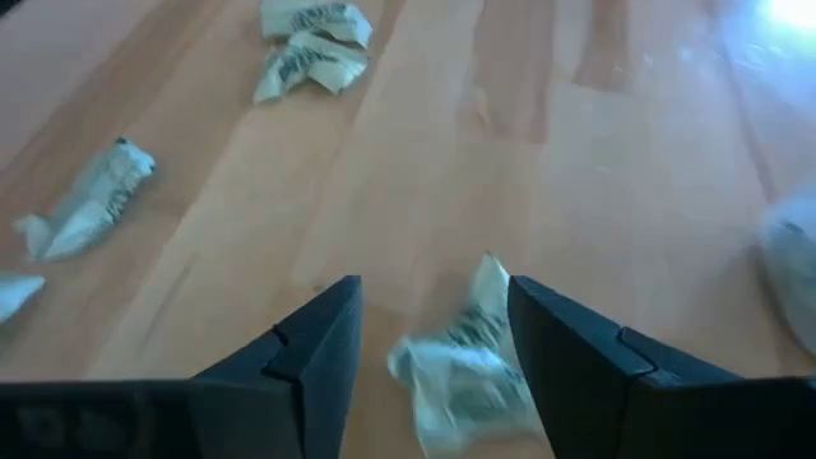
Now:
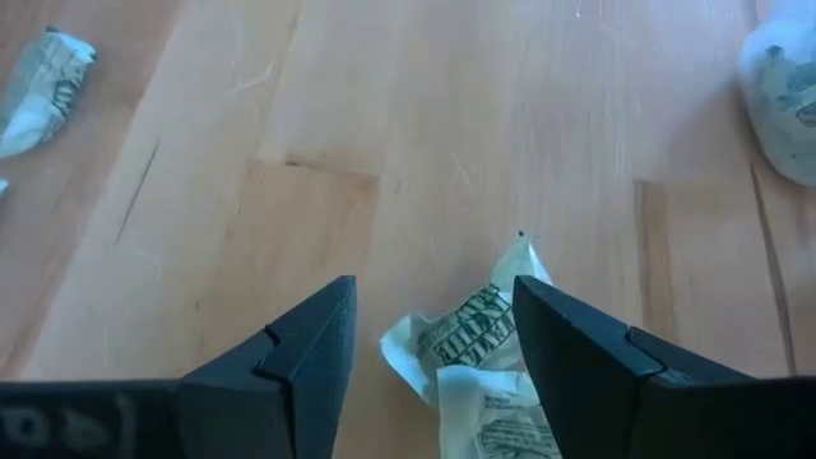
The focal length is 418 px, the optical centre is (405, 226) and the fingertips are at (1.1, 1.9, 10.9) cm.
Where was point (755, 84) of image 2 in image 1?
[779, 261]
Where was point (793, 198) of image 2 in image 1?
out of view
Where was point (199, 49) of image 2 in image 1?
[250, 168]
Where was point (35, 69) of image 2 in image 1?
[99, 177]
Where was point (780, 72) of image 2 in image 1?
[805, 252]
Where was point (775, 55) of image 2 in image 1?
[798, 234]
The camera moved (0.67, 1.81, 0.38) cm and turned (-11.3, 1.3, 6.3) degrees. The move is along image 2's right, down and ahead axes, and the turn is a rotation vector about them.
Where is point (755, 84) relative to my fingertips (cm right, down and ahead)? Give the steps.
Same point in image 1: (779, 261)
Lens distortion: small
Without the rotation = (779, 261) rotated by (11.3, -1.3, -6.3) degrees = (764, 138)
Shift in y = 138 − 84 = 54 px
Pixels from centre = 138 − 226 = -88 px
Depth = (focal length × move down − pixels from centre × move ahead) / shift = (418 × 1.81 − (-88) × 0.38) / 54 = (756.58 − (-33.44)) / 54 = 790.02 / 54 = 14.6 cm
Right of the camera ≈ 12.4 cm
Down from the camera ≈ -5.0 cm
Offset = (right, down, depth) − fingertips = (12.4, -5.0, 14.6) − (1.1, 1.9, 10.9) = (11.3, -6.9, 3.7) cm
Is that point where the fingertips would close? no
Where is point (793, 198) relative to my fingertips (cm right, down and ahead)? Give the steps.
Same point in image 1: out of view, so can't triangulate
Depth by eye ≈ 14.4 cm
Right of the camera ≈ 13.6 cm
Down from the camera ≈ -1.0 cm
Offset = (right, down, depth) − fingertips = (13.6, -1.0, 14.4) − (1.1, 1.9, 10.9) = (12.5, -2.9, 3.5) cm
Is that point where the fingertips would close? no
